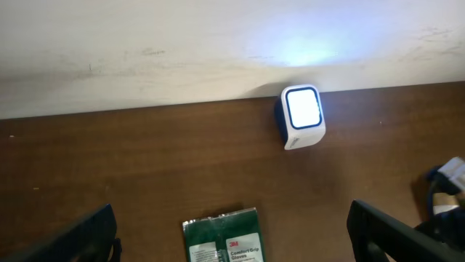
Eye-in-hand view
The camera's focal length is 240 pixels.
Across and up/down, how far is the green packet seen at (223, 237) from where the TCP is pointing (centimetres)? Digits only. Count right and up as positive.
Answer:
[-2.0, -29.6]
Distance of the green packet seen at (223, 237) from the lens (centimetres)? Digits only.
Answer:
43.8
